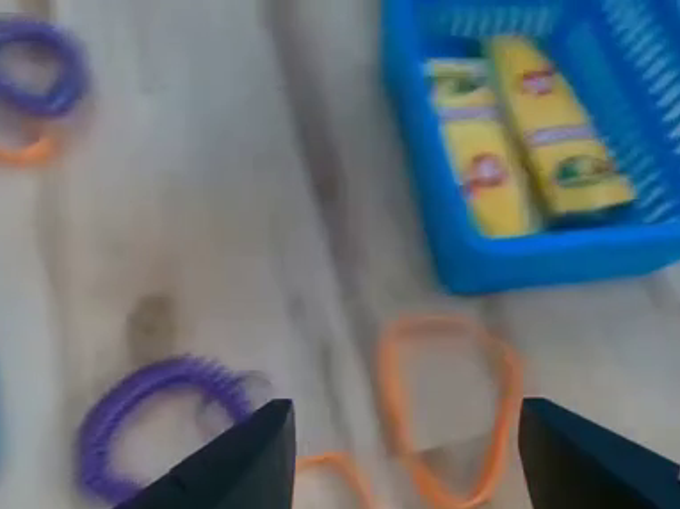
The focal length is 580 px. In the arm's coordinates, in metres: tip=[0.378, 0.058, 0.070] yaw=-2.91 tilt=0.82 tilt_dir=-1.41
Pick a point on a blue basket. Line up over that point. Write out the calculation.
Blue basket: pixel (627, 50)
Where the gripper would land: (379, 492)
Error right in the picture ≈ 0.102 m
Error up in the picture ≈ 0.172 m
Picture right, in the arm's axes = (cos(yaw), sin(yaw)) = (cos(-2.91), sin(-2.91)) = (-0.973, -0.230)
Picture up, in the arm's axes = (-sin(yaw), cos(yaw)) = (0.230, -0.973)
Move = error right × picture right + error up × picture up = 0.102 × (-0.973, -0.230) + 0.172 × (0.230, -0.973) = (-0.060, -0.191) m
Goal = tip + move = (0.378, 0.058) + (-0.060, -0.191) = (0.318, -0.133) m
Distance to move = √((-0.060)² + (-0.191)²) = 0.200 m
Lined up to begin with (within 0.02 m)? 0.200 ≥ 0.02, so no
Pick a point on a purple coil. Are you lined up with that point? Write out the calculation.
Purple coil: pixel (184, 372)
Where the gripper would land: (379, 492)
Error right in the picture ≈ -0.062 m
Error up in the picture ≈ 0.032 m
Picture right, in the arm's axes = (cos(yaw), sin(yaw)) = (cos(-2.91), sin(-2.91)) = (-0.973, -0.230)
Picture up, in the arm's axes = (-sin(yaw), cos(yaw)) = (0.230, -0.973)
Move = error right × picture right + error up × picture up = -0.062 × (-0.973, -0.230) + 0.032 × (0.230, -0.973) = (0.068, -0.017) m
Goal = tip + move = (0.378, 0.058) + (0.068, -0.017) = (0.446, 0.041) m
Distance to move = √(0.068² + (-0.017)²) = 0.070 m
Lined up (within 0.02 m)? 0.070 ≥ 0.02, so no
